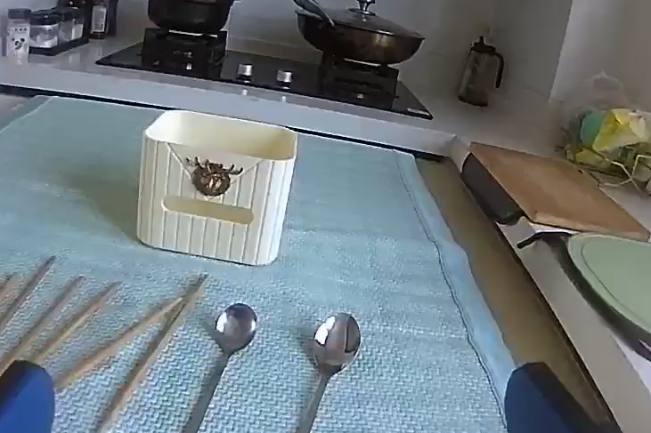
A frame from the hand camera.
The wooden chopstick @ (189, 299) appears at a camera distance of 51 cm.
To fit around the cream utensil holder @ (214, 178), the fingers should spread 16 cm.
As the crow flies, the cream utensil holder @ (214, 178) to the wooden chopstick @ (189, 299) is 13 cm.
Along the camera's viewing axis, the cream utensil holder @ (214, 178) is 56 cm out.
